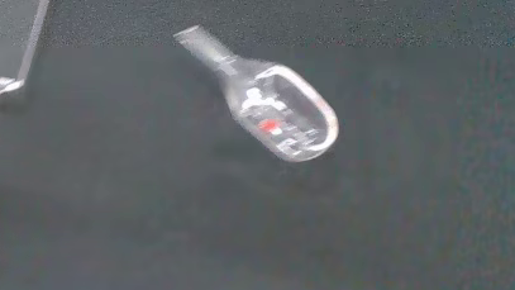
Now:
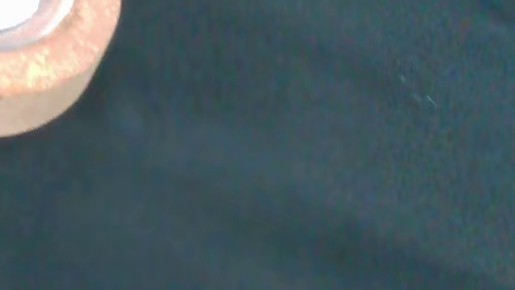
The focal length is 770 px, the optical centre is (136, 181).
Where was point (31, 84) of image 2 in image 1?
out of view
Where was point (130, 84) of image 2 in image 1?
out of view
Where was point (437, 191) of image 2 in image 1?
out of view
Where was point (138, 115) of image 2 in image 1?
out of view
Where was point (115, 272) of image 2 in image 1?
out of view
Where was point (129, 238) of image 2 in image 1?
out of view
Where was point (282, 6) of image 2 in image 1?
[44, 189]
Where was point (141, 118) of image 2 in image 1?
out of view
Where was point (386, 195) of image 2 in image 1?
out of view
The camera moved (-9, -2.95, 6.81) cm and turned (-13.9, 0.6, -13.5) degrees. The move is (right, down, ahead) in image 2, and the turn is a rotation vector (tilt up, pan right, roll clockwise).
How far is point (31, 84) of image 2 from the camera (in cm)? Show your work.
Same point in image 1: out of view, so can't triangulate
Depth by eye ≈ 20.8 cm
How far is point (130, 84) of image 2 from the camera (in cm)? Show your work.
Same point in image 1: out of view, so can't triangulate
Depth by eye ≈ 25.2 cm
